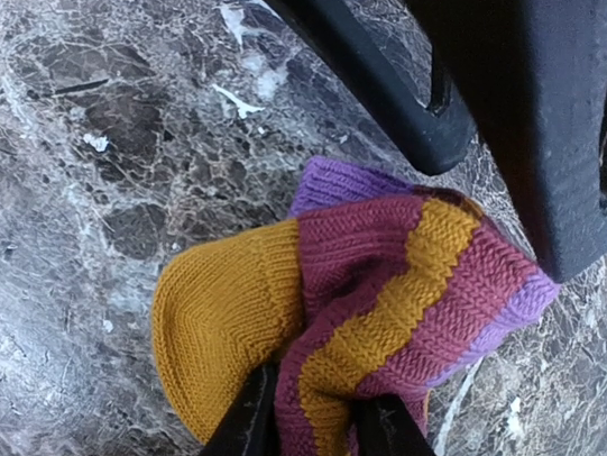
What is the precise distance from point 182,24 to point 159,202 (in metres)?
0.07

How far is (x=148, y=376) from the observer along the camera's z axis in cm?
8.9

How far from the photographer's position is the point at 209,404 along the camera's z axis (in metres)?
0.08

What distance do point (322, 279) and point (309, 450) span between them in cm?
3.9

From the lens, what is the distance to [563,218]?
0.05m

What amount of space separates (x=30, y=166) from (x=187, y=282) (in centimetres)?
6.0

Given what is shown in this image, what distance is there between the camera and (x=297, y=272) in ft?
0.30

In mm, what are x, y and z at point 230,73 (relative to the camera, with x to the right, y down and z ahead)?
(-25, -53, 123)

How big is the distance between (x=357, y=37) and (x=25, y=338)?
0.356 ft

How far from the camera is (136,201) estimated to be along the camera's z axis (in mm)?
101

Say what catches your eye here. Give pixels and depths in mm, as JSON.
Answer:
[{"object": "bunched maroon sock", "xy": [383, 284], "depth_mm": 77}]

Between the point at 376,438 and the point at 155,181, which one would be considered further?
the point at 155,181

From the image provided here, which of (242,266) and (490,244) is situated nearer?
(490,244)

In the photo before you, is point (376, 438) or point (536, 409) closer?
point (376, 438)

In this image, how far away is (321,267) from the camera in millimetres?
88

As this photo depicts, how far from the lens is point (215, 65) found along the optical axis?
12.2 cm

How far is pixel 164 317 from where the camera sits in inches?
3.39

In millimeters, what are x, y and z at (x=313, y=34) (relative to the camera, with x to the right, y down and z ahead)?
(2, -39, 71)
